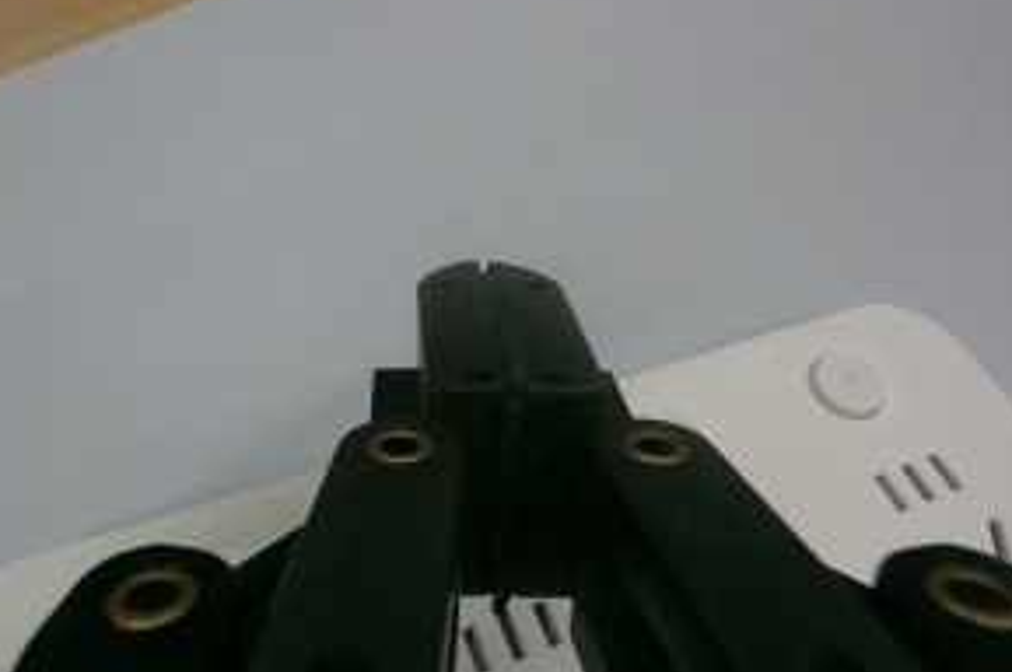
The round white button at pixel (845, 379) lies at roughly 6.1 inches from the camera.
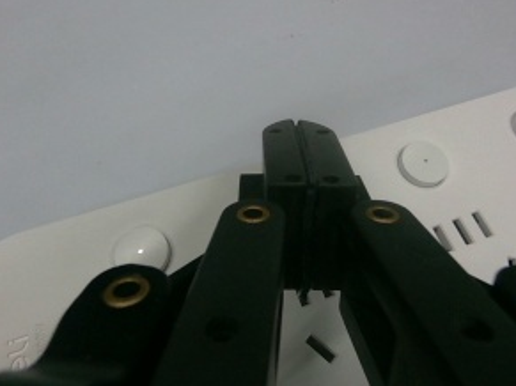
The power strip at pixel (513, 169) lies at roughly 4.6 inches from the camera.
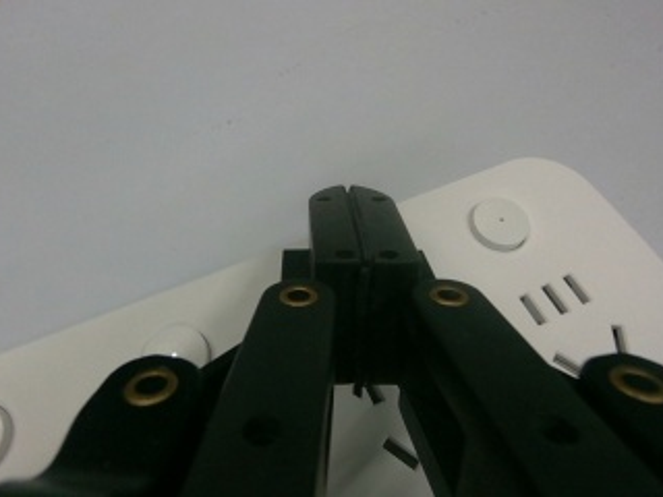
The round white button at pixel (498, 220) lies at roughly 4.5 inches from the camera.
